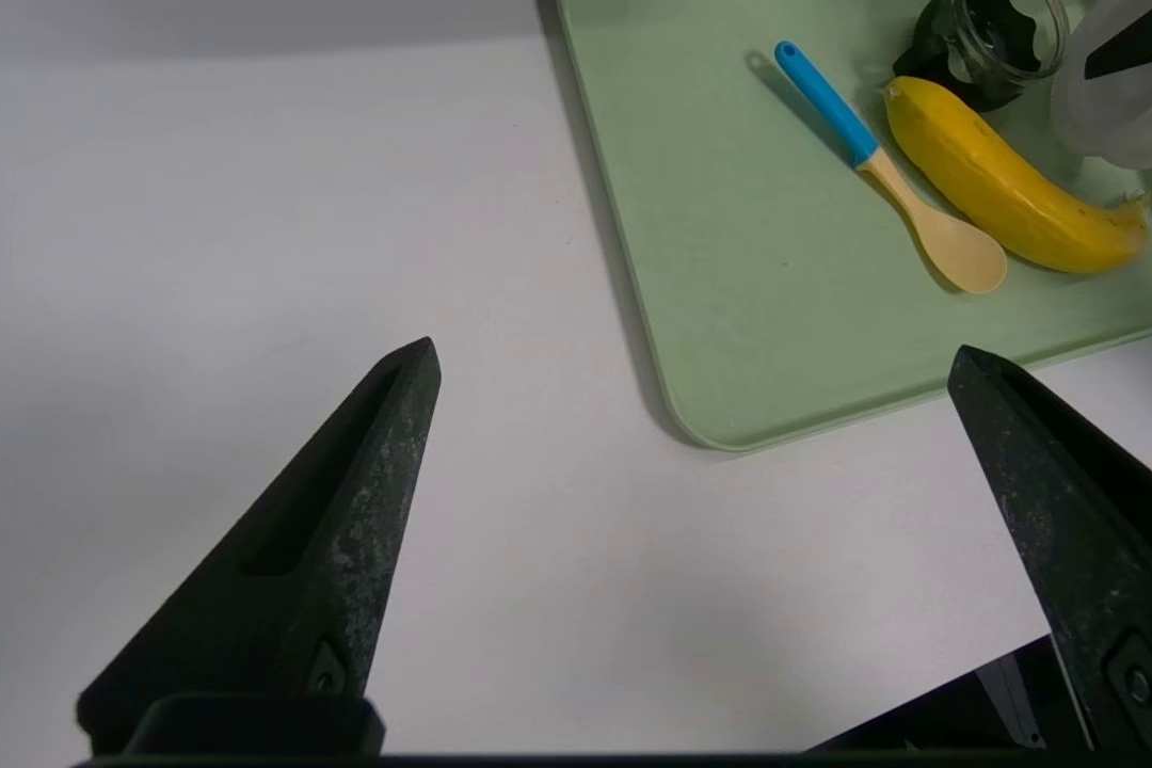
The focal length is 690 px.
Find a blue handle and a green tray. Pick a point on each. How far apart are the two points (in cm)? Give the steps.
Blue handle: at (799, 70), depth ≈ 35.7 cm
Green tray: at (809, 329), depth ≈ 35.4 cm
Difference across the image ≈ 13.5 cm
Depth difference = 35.7 - 35.4 = 0.3 cm
Total distance = √(difference across the image² + depth difference²) = √(13.5² + 0.3²) = 13.5 cm
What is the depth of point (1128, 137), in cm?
36.0
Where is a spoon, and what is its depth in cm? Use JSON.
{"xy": [961, 249], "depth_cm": 38.5}
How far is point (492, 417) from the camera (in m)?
0.301
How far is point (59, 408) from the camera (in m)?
0.253
